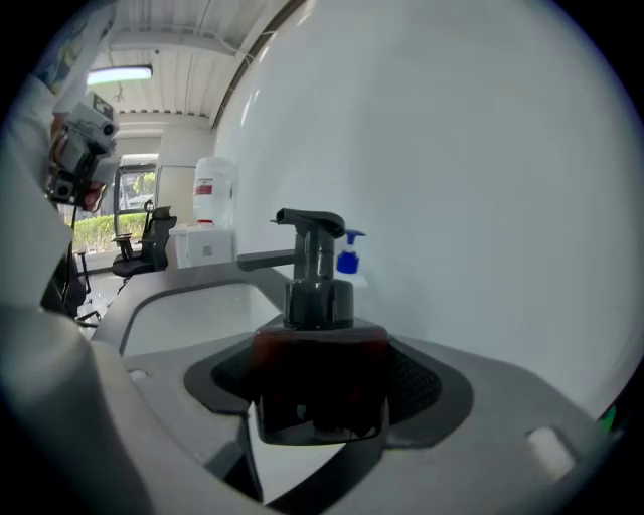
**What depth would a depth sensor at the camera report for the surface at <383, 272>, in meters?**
0.244

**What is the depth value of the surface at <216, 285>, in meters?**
0.368

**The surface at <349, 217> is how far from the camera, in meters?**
0.282

